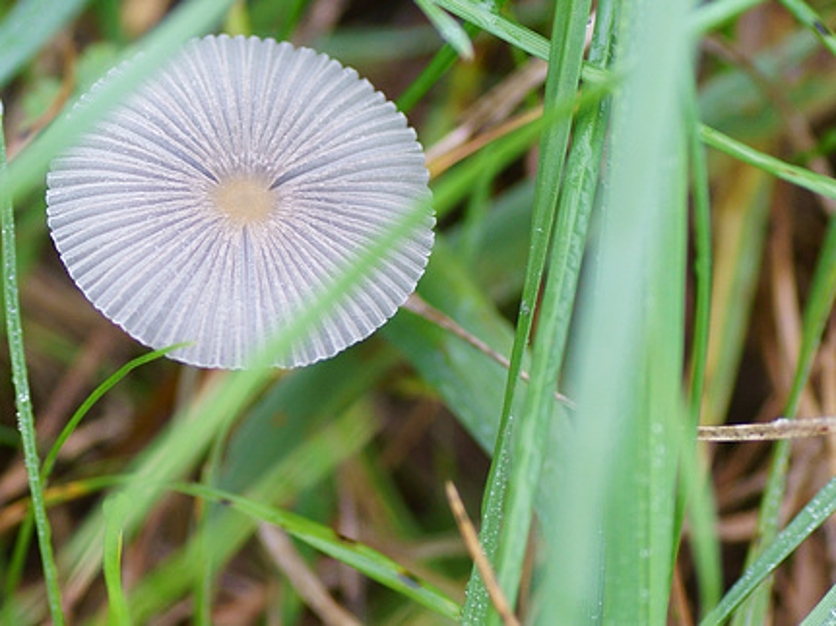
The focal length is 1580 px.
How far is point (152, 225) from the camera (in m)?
0.09
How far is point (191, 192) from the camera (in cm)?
8.9
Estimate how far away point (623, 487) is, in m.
0.08
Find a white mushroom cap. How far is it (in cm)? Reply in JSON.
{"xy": [241, 202], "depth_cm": 8.9}
